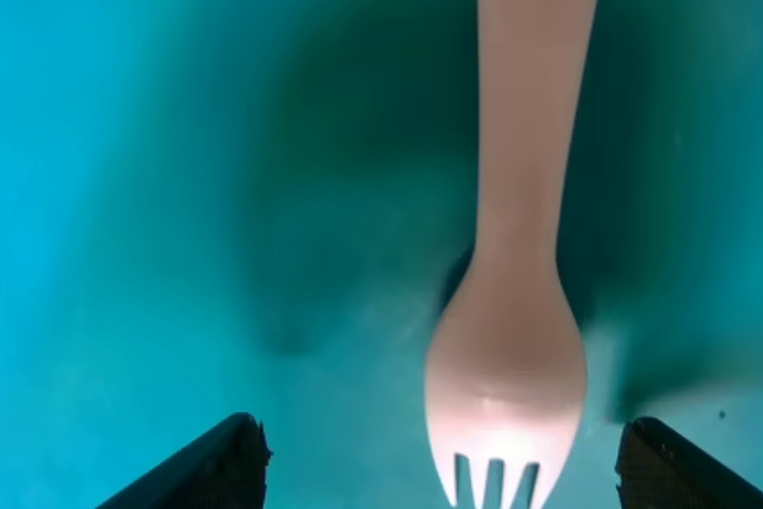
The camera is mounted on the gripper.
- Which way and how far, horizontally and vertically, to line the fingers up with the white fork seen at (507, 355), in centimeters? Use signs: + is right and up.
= [1.1, 1.6]
